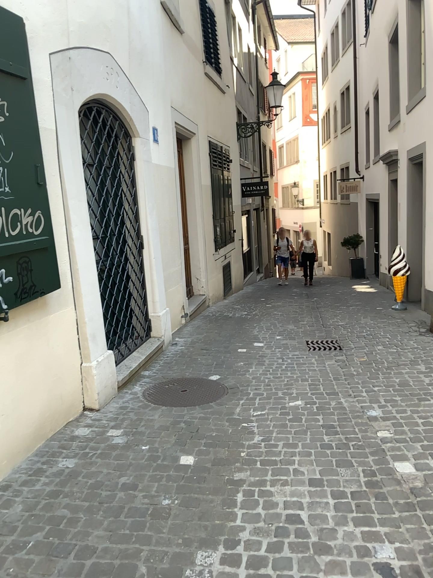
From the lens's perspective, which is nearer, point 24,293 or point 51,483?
point 51,483

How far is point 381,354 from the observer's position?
4629mm

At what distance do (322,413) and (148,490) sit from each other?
1.43 metres

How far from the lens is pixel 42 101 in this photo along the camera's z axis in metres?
3.14

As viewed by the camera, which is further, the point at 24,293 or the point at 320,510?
the point at 24,293

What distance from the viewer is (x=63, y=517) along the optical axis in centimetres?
235

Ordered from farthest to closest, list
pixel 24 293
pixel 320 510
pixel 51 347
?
pixel 51 347 > pixel 24 293 > pixel 320 510

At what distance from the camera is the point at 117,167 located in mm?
4652

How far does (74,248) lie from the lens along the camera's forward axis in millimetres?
3543

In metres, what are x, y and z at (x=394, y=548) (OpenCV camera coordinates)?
(0.75, 1.11, 2.04)

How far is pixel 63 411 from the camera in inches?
132

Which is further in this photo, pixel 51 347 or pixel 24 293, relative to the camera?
pixel 51 347

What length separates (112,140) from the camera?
14.8ft

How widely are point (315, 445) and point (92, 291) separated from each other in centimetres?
197

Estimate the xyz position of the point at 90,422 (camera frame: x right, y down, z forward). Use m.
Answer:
(-0.90, 0.96, 3.42)

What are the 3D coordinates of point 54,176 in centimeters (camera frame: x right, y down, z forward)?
(-111, -75, 326)

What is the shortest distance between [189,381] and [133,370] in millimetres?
623

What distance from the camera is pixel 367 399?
360 centimetres

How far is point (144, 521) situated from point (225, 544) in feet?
1.39

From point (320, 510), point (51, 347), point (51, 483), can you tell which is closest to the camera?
point (320, 510)

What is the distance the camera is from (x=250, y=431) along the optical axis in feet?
10.6

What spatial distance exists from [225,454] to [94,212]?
2.26m

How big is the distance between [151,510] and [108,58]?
3.52 m
